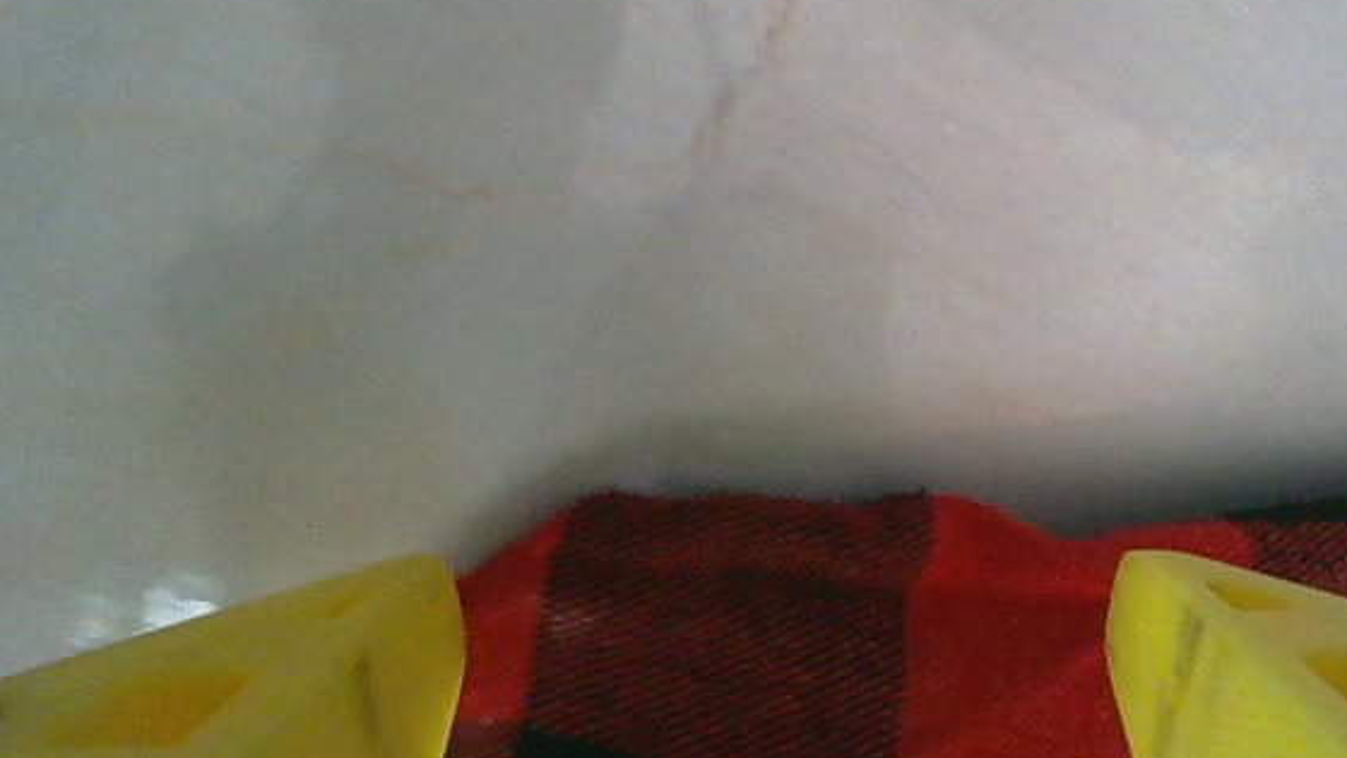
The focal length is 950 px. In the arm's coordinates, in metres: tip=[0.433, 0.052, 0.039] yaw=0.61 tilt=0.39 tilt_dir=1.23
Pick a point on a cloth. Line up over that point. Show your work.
Cloth: pixel (710, 662)
Where the gripper would land: (743, 533)
Error right in the image ≈ -0.006 m
Error up in the image ≈ -0.012 m
Image right, in the arm's axes = (cos(yaw), sin(yaw)) = (cos(0.61), sin(0.61)) = (0.820, 0.573)
Image up, in the arm's axes = (-sin(yaw), cos(yaw)) = (-0.573, 0.820)
Move = error right × image right + error up × image up = -0.006 × (0.820, 0.573) + (-0.012) × (-0.573, 0.820) = (0.002, -0.013) m
Goal = tip + move = (0.433, 0.052) + (0.002, -0.013) = (0.435, 0.039) m
Distance to move = √(0.002² + (-0.013)²) = 0.013 m
Lined up before moving (within 0.02 m)? 0.013 < 0.02, so yes
